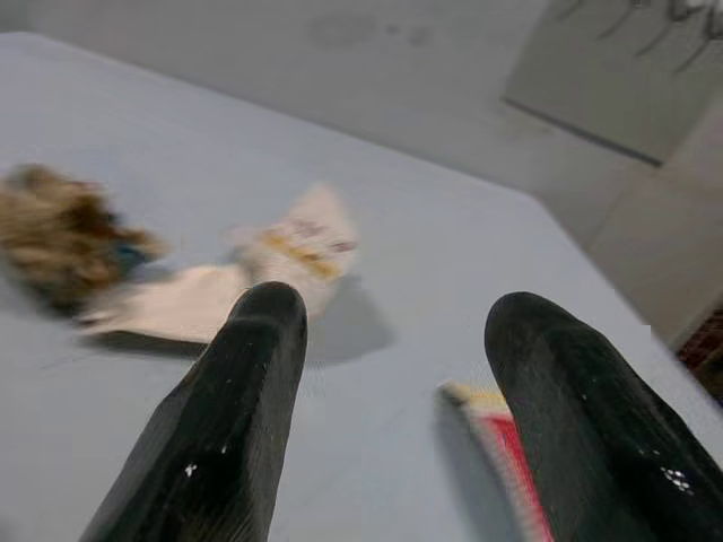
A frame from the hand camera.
**Verify: the spot at [646, 145] has smaller depth from the camera than the spot at [347, 396].**
no

**Verify: the spot at [198, 290] has smaller depth from the camera than the spot at [690, 277].**
yes

**Verify: the spot at [564, 168] has smaller depth from the camera than the wrapper located at [297, 239].**
no

**Find the depth of the spot at [609, 192].**
809 millimeters

**Estimate how far from the lens the spot at [696, 360] is.**
920 millimeters

**Distance from the wrapper located at [297, 239] to the spot at [646, 145]?**
762 millimeters

